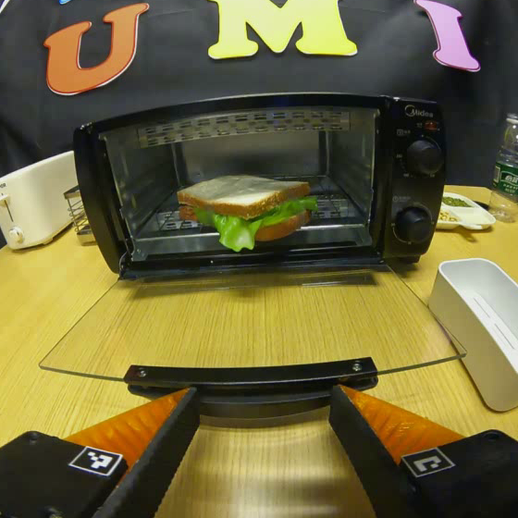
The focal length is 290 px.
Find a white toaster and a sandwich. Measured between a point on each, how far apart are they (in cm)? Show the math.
White toaster: at (29, 203), depth: about 38.6 cm
Sandwich: at (255, 207), depth: about 26.1 cm
Gap across the image: about 42.5 cm
Depth gap = 38.6 - 26.1 = 12.5 cm
Straight-line distance = sqrt(gap across the image^2 + depth gap^2) = sqrt(42.5^2 + 12.5^2) = 44.3 cm
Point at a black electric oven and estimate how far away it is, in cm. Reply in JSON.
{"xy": [358, 145], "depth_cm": 28.7}
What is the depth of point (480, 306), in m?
0.235
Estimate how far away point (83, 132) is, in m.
0.210
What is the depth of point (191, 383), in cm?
14.8
